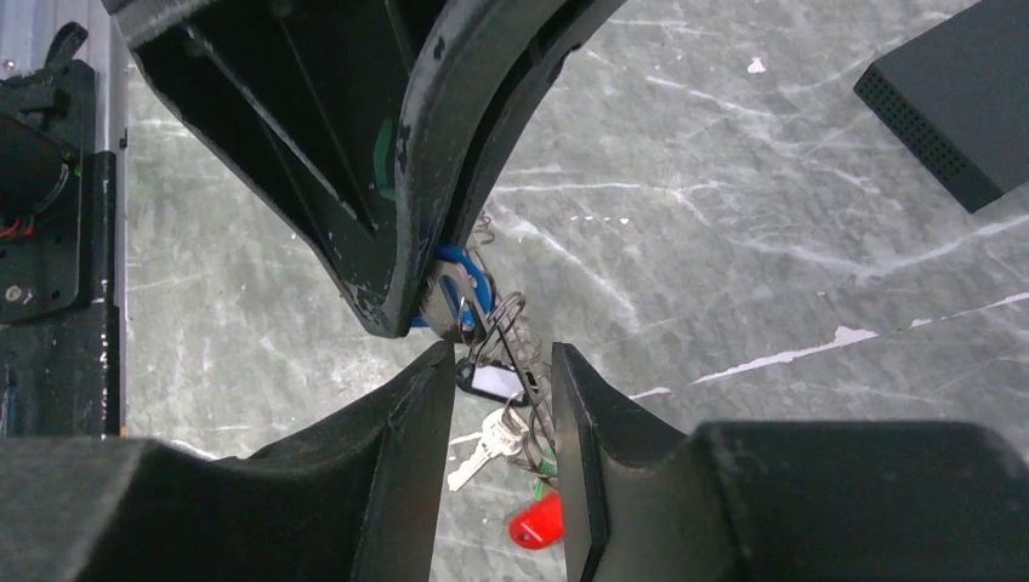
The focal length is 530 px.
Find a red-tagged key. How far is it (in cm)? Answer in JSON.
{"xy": [534, 528], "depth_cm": 25.8}
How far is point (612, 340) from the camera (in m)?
0.29
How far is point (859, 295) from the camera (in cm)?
28.5
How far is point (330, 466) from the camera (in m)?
0.06
